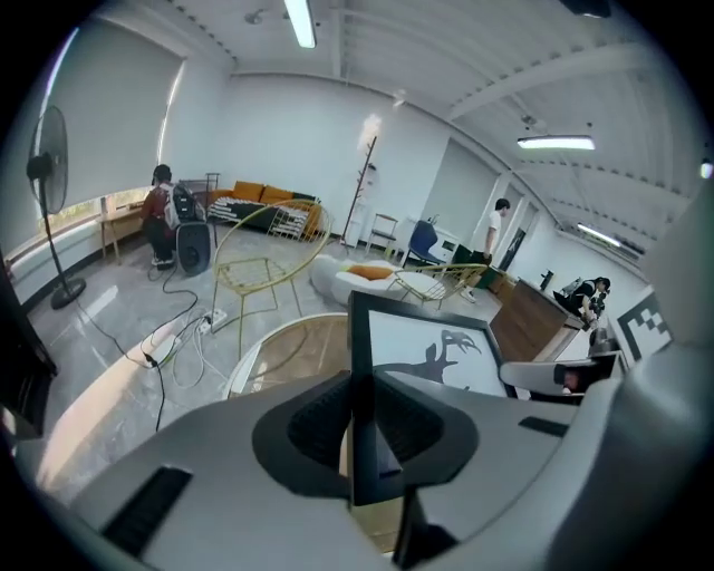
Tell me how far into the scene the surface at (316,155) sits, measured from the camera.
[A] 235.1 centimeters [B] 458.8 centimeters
[A] 235.1 centimeters
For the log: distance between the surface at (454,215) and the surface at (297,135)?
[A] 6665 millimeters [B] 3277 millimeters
[B] 3277 millimeters
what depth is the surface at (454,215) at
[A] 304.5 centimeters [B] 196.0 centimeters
[A] 304.5 centimeters
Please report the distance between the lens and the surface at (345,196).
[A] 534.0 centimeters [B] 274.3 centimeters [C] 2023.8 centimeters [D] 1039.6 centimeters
[B] 274.3 centimeters
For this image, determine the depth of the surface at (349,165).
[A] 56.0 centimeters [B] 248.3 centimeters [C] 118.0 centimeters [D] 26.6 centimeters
[B] 248.3 centimeters
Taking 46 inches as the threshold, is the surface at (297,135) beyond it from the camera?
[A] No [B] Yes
[B] Yes
